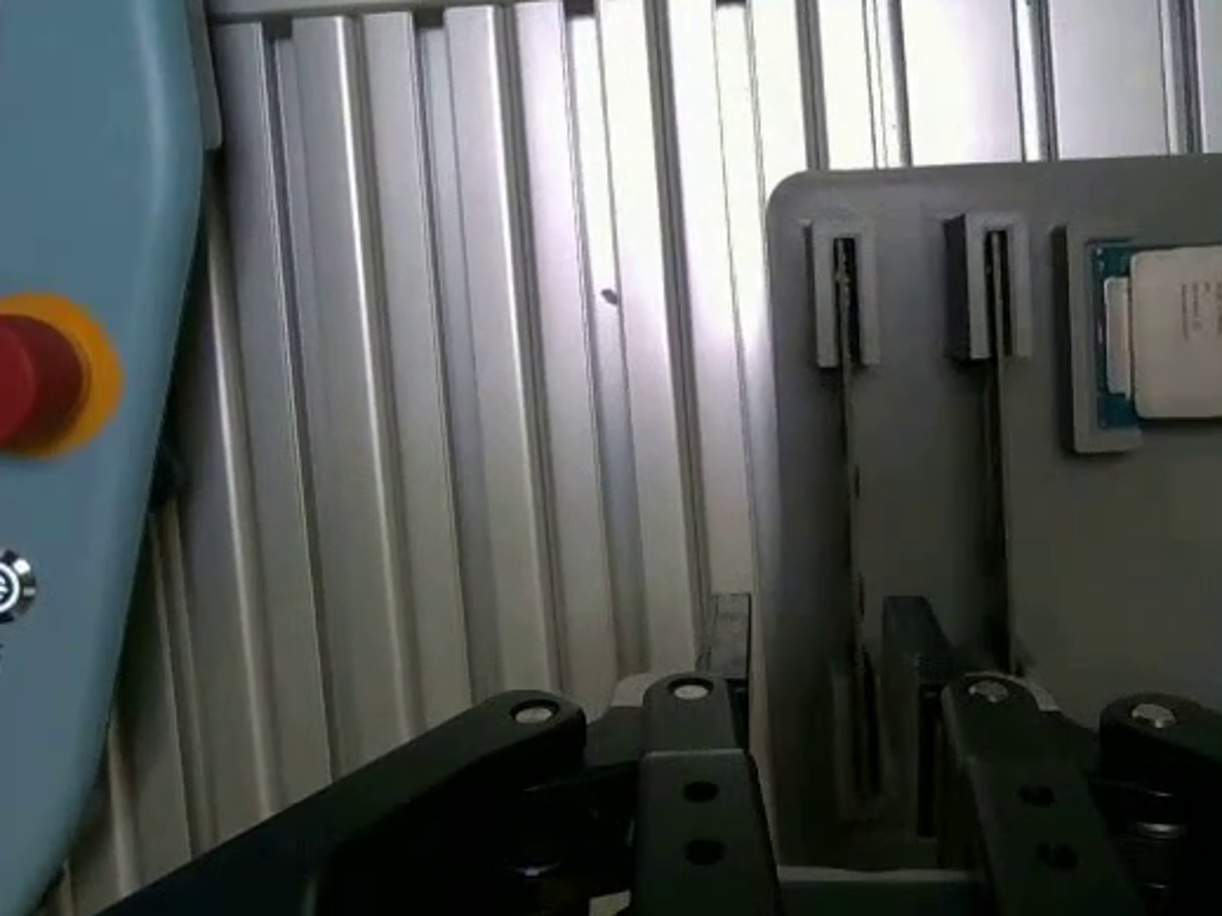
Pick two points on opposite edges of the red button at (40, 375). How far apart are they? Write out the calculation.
Actual size ≈ 2.8 cm
Endpoints: (40, 321), (40, 446)
Size in the image = 446 - 321 = 125 px
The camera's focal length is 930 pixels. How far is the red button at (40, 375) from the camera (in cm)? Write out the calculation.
Depth = focal length * actual size / size in the image = 930 * 2.8 / 125 = 20.8 cm
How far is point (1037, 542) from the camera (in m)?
0.244
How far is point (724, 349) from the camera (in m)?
0.249
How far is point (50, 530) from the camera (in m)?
0.210
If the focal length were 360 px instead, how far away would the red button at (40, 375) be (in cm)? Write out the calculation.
Depth = focal length * actual size / size in the image = 360 * 2.8 / 125 = 8.1 cm
